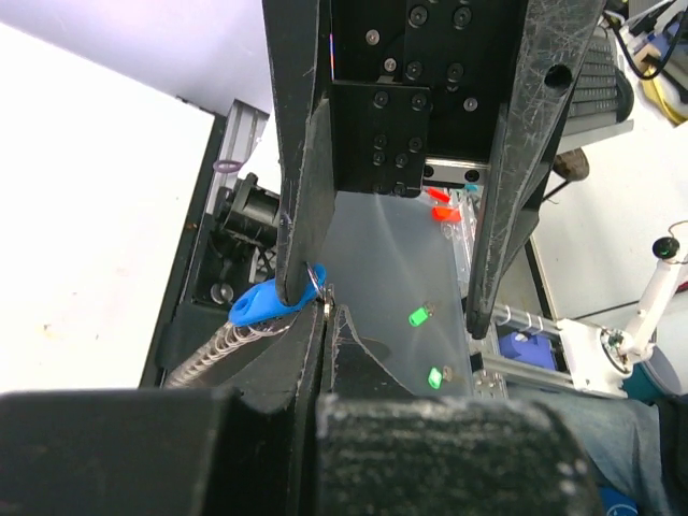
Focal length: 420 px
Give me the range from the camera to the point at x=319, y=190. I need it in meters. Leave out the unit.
0.157
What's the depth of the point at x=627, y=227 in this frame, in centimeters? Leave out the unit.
214.2
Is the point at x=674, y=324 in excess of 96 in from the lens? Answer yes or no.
No.
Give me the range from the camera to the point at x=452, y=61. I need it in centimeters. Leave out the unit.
15.3
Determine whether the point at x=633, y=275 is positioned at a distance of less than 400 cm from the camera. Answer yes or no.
Yes.
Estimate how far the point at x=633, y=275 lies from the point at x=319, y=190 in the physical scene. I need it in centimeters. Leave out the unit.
237.9
